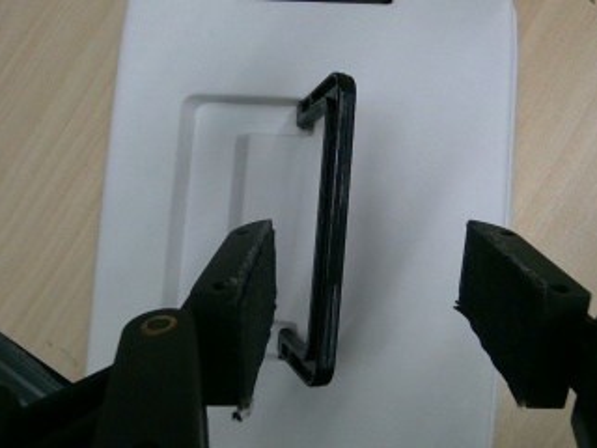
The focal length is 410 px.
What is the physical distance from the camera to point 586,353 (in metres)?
0.065

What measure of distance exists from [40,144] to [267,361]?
16.3 centimetres

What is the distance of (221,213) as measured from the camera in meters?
0.182

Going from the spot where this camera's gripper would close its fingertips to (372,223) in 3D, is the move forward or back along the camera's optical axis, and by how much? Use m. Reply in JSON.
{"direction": "forward", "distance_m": 0.059}

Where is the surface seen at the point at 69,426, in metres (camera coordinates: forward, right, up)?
(0.066, -0.035, -0.032)

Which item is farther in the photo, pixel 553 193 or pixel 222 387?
pixel 553 193

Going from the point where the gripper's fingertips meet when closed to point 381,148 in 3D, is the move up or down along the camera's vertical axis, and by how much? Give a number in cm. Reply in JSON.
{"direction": "up", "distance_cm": 4.0}

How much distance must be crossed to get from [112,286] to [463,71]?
0.178 meters

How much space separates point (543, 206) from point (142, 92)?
19.1 cm

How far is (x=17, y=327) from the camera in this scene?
0.219 metres

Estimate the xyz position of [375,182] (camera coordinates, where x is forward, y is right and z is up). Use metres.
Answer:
(0.171, 0.033, 0.018)

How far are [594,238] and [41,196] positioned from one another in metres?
0.273

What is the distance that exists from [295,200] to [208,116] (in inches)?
2.17

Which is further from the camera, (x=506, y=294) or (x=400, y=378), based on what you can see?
(x=400, y=378)

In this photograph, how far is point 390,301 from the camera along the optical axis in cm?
16.8

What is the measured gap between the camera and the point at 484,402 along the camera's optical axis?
16.1 cm

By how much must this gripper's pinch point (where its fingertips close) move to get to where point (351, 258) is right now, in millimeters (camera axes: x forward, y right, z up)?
(59, 3, -7)

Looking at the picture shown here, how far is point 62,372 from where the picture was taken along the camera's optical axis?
8.43 inches

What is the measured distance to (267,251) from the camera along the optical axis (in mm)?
107

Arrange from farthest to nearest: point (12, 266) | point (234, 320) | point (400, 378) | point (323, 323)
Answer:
point (12, 266)
point (400, 378)
point (323, 323)
point (234, 320)

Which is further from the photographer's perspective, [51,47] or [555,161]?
[51,47]

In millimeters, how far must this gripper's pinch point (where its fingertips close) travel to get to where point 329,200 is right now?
26

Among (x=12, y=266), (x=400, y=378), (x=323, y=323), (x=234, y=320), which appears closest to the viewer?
(x=234, y=320)

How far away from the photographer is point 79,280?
0.214 m

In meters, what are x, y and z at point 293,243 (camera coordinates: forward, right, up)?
(0.175, -0.002, -0.008)

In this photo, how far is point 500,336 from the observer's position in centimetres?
8.2

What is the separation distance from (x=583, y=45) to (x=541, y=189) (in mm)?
72
